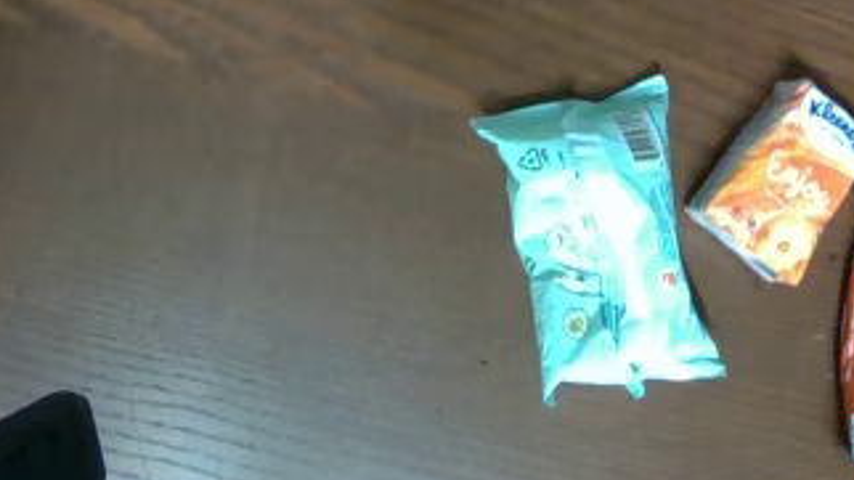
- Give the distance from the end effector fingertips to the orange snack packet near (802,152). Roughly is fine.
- 28 centimetres.
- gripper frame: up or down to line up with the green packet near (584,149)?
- Down.
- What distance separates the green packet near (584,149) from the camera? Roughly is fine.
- 34 centimetres.
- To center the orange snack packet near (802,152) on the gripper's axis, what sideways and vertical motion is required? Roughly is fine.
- Right: 12 centimetres / down: 9 centimetres.
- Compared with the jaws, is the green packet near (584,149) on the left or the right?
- Right.
